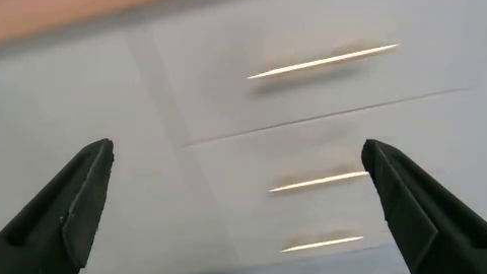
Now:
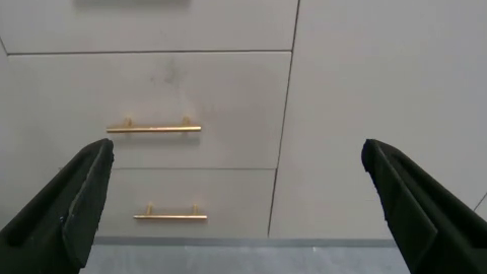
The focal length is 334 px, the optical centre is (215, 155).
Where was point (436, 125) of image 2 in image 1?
out of view
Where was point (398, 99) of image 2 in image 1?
out of view
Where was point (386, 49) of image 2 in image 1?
out of view
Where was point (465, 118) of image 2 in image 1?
out of view
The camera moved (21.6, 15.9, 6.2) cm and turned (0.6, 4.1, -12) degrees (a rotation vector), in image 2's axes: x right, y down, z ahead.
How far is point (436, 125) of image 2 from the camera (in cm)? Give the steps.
In image 1: out of view, so can't triangulate
Depth by eye ≈ 49.1 cm
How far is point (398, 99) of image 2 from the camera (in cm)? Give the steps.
In image 1: out of view, so can't triangulate
Depth by eye ≈ 46.2 cm
